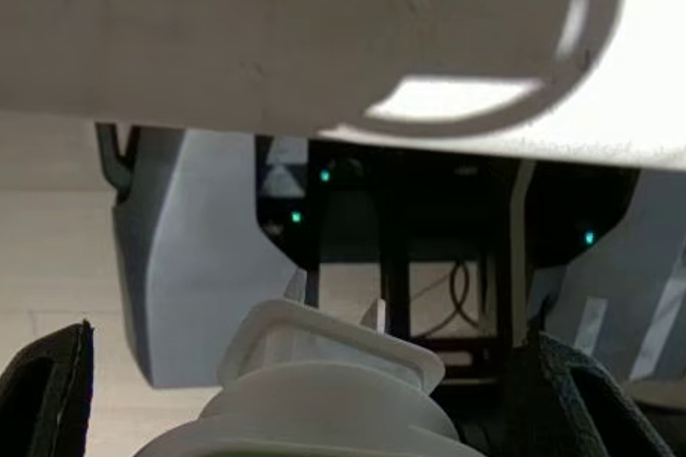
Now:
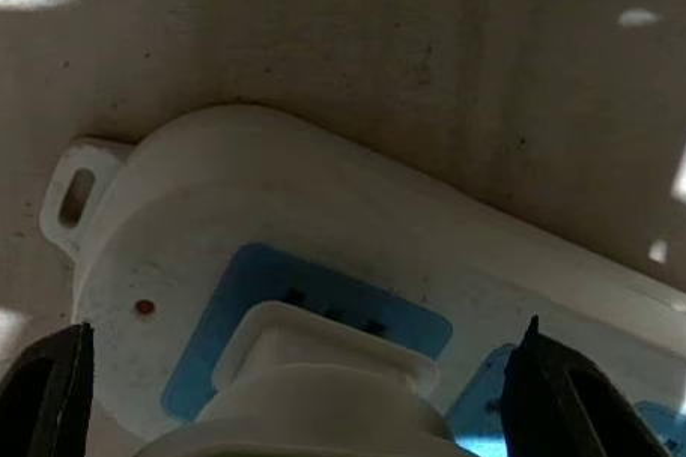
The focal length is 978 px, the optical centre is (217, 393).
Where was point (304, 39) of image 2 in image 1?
out of view
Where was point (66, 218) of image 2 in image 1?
out of view
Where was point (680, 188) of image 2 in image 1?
out of view
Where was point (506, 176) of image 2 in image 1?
out of view
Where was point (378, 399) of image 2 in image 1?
on the gripper
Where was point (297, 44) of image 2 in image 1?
out of view
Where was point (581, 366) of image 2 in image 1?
on the gripper
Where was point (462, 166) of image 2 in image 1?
out of view
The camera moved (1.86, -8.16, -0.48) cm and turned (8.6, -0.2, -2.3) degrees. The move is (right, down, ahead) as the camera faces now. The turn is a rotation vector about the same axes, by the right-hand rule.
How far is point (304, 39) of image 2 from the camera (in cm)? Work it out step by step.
Match in image 1: out of view, so can't triangulate
Estimated depth ≈ 15.1 cm
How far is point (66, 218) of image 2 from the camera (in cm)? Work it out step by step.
Match in image 1: out of view, so can't triangulate
Estimated depth ≈ 16.9 cm
